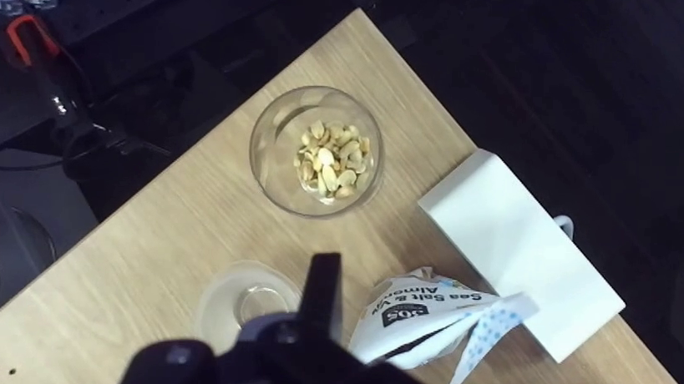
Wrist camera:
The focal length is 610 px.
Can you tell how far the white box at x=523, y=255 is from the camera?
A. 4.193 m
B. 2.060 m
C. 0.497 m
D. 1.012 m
C. 0.497 m
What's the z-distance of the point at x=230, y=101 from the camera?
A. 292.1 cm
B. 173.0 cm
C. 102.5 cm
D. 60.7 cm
D. 60.7 cm
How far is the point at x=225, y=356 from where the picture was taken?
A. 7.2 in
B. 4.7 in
B. 4.7 in
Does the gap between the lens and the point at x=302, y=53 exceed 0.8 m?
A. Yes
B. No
B. No
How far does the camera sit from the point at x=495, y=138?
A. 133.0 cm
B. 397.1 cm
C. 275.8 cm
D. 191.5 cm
A. 133.0 cm
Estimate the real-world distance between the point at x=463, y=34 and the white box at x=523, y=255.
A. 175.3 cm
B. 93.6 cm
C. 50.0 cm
B. 93.6 cm
